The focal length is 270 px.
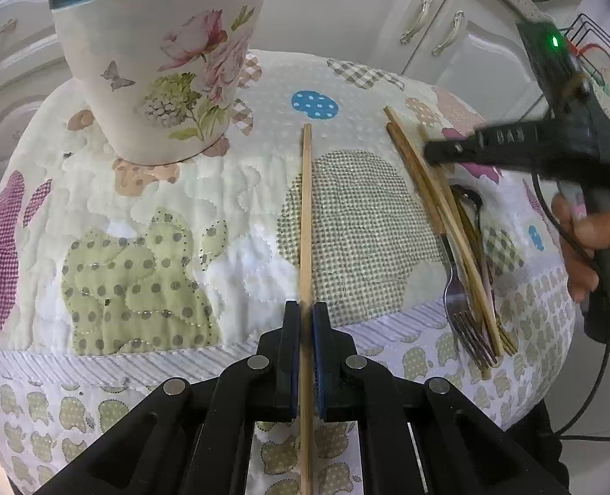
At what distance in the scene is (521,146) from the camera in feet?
0.357

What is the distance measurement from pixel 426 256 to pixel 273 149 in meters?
0.122

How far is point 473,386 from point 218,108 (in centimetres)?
23.1

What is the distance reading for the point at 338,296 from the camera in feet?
0.448

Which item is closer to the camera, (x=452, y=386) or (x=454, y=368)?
(x=452, y=386)

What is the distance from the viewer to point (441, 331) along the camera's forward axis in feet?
0.470

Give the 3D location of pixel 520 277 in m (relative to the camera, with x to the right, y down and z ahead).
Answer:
(0.196, 0.027, 0.187)

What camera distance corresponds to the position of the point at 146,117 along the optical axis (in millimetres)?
104

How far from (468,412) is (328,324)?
0.060 m

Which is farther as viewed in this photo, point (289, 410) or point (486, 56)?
point (486, 56)

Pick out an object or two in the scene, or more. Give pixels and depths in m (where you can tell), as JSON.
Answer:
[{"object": "fork", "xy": [460, 293], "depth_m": 0.157}, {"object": "spoon", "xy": [471, 200], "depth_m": 0.208}, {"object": "single wooden chopstick", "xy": [306, 206], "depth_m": 0.152}, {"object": "quilted table cover", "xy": [141, 245], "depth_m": 0.120}, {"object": "wire rack", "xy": [591, 36]}, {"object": "cable", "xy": [599, 380]}]

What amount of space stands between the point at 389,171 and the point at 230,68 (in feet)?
0.436

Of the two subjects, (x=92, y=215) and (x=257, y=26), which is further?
(x=257, y=26)

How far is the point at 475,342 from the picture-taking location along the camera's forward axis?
142 mm

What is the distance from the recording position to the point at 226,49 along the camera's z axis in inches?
3.77

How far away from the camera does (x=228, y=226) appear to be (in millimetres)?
137

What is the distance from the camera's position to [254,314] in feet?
0.399

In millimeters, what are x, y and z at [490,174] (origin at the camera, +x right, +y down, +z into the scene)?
(209, -82, 244)
